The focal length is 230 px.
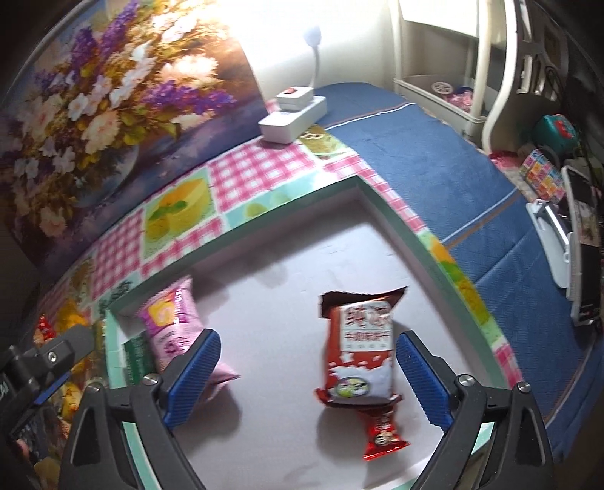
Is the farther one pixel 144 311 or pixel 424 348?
pixel 144 311

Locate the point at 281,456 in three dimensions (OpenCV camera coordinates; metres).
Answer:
(-0.017, 0.136, 0.122)

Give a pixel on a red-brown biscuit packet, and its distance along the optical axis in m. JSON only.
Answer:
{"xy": [362, 354], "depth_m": 0.126}

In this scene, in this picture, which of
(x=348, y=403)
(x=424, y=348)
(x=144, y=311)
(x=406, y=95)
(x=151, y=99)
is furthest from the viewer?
(x=406, y=95)

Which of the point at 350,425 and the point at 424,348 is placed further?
the point at 350,425

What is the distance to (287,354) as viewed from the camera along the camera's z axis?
158 mm

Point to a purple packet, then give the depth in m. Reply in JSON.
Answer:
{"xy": [170, 324], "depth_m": 0.144}

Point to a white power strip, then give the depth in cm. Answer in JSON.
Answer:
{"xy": [292, 117], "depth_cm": 26.1}

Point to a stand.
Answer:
[549, 251]

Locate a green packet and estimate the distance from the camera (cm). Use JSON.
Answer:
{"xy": [137, 358], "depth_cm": 14.7}

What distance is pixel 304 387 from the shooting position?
5.71 inches

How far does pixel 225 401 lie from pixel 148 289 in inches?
4.96

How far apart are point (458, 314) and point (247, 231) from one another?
0.577 ft

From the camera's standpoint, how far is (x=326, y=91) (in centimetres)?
35.7

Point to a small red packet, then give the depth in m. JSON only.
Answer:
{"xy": [382, 434], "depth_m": 0.108}

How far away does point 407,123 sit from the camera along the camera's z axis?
26.7 cm

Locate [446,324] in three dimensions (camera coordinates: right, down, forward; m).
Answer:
(0.104, 0.044, 0.146)

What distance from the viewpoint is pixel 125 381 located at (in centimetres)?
15.3

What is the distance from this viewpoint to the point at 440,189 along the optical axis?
0.20 metres

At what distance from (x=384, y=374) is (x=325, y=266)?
0.314ft

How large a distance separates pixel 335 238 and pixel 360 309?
0.249ft

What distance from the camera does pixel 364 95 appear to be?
0.33 m

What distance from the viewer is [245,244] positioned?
0.20 meters
